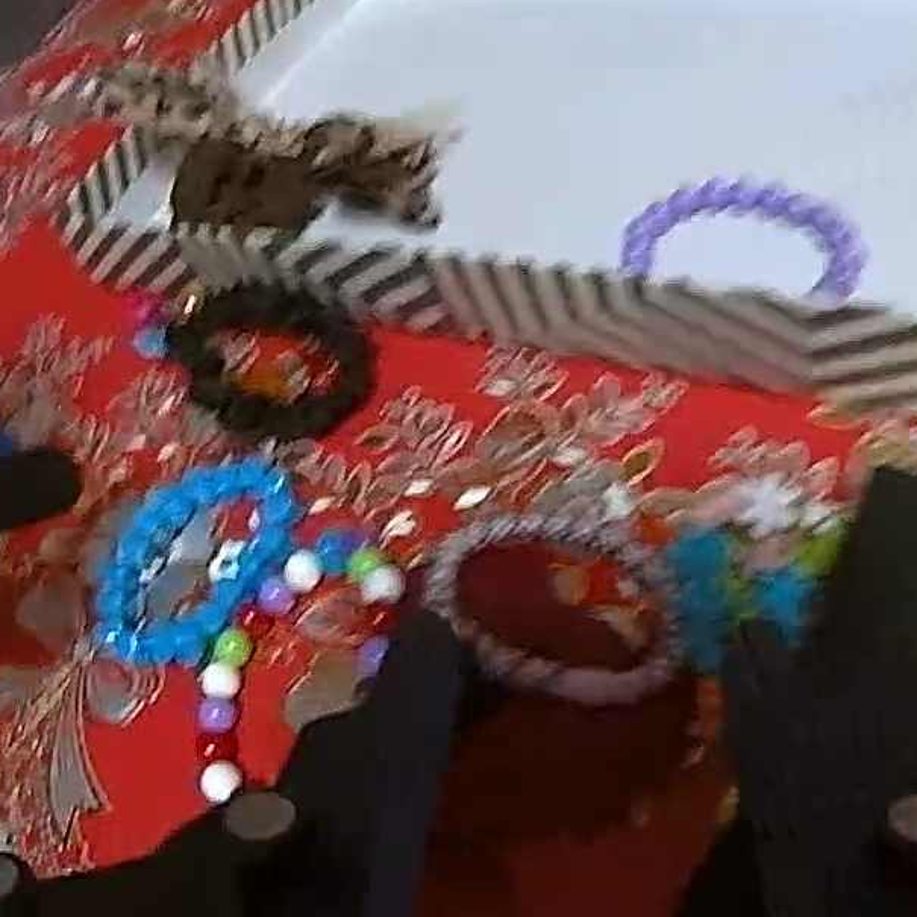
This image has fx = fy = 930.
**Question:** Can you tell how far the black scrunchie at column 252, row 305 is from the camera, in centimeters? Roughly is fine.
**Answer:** 28 centimeters

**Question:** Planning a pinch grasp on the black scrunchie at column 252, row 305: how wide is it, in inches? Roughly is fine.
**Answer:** 2 inches

